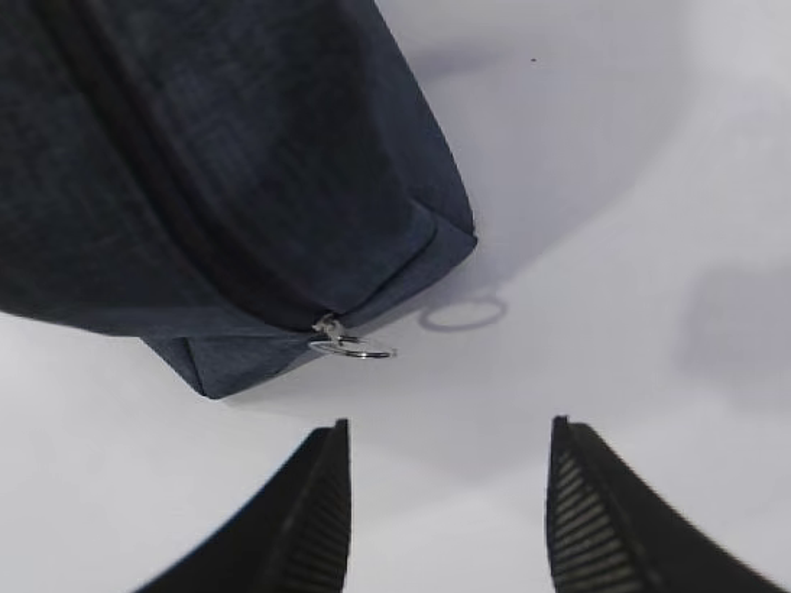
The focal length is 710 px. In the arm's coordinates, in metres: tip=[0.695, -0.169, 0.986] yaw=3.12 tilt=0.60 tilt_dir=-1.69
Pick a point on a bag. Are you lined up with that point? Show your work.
Bag: at (245, 235)
Where the gripper would land if lowered straight down: (408, 451)
Offset right in the image ≈ -0.042 m
Offset up in the image ≈ 0.051 m
Image right, in the arm's axes = (cos(yaw), sin(yaw)) = (cos(3.12), sin(3.12)) = (-1.000, 0.022)
Image up, in the arm's axes = (-sin(yaw), cos(yaw)) = (-0.022, -1.000)
Move = offset right × image right + offset up × image up = -0.042 × (-1.000, 0.022) + 0.051 × (-0.022, -1.000) = (0.041, -0.052) m
New position = tip + move = (0.695, -0.169) + (0.041, -0.052) = (0.736, -0.221) m
Distance to move = √(0.041² + (-0.052)²) = 0.066 m
Lined up (within 0.02 m)? 0.066 ≥ 0.02, so no
